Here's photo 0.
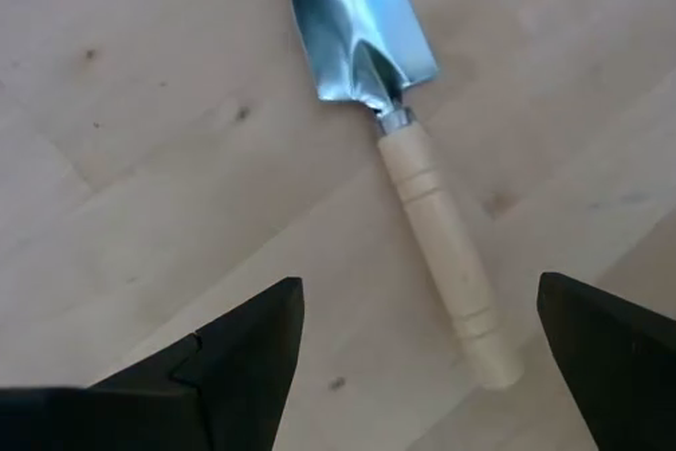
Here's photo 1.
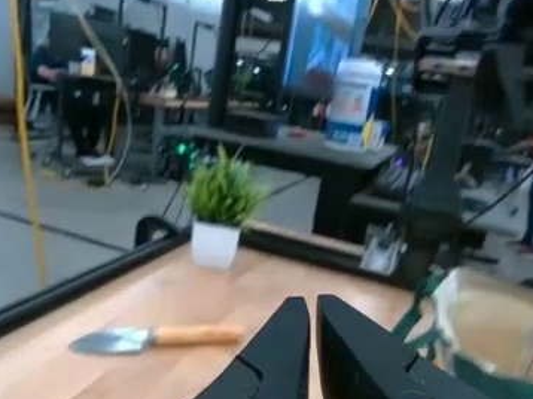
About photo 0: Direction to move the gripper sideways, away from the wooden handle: left.
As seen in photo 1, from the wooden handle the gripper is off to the right.
